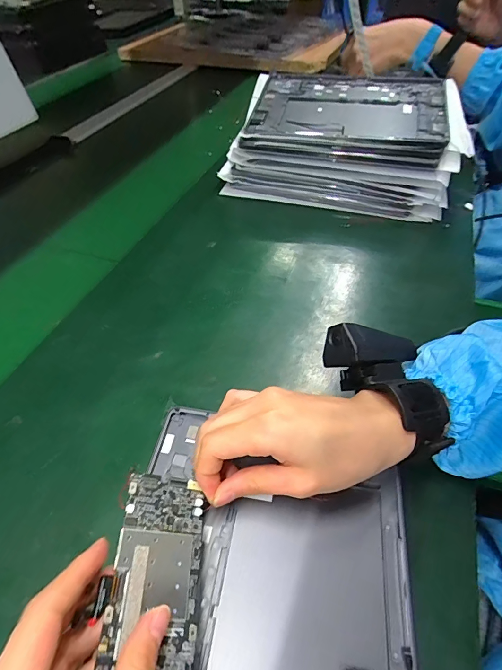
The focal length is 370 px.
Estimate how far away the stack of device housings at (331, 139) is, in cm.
54.0
